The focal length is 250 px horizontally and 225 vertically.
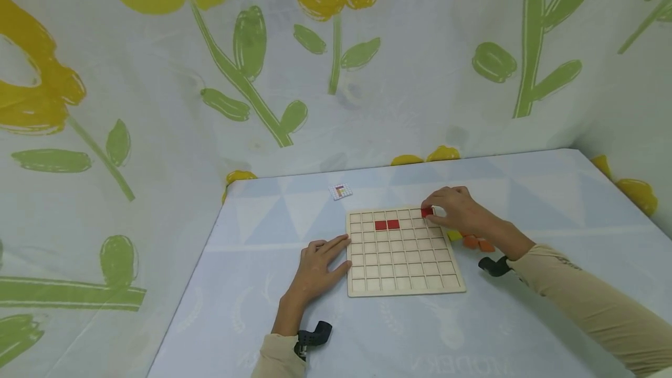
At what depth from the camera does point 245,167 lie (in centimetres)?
74.4

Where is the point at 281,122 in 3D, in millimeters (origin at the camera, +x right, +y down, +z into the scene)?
(-143, -186, 629)

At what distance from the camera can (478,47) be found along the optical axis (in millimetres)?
486

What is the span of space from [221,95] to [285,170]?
277 millimetres

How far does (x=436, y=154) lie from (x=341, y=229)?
358mm

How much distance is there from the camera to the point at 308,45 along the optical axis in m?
0.495

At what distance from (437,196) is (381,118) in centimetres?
25.7

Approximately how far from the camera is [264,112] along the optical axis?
1.996 feet

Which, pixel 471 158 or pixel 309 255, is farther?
pixel 471 158

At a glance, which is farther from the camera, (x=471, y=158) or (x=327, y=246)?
(x=471, y=158)

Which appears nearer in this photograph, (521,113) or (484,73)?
(484,73)

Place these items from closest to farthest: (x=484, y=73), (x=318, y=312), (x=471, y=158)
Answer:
(x=318, y=312)
(x=484, y=73)
(x=471, y=158)

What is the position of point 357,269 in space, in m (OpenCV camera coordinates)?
(0.041, 0.191, 0.518)

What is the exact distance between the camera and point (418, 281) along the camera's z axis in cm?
48.2

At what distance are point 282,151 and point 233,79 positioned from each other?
0.227 m

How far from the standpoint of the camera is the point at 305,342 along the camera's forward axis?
0.417 metres

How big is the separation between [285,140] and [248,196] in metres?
0.217

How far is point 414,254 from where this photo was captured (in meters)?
0.520

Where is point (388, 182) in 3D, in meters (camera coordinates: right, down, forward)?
(0.140, -0.017, 0.679)

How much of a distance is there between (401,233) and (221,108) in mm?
540

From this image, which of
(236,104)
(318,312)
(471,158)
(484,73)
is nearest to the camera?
(318,312)

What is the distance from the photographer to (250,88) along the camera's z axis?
563mm

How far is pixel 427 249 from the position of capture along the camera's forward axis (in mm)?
523
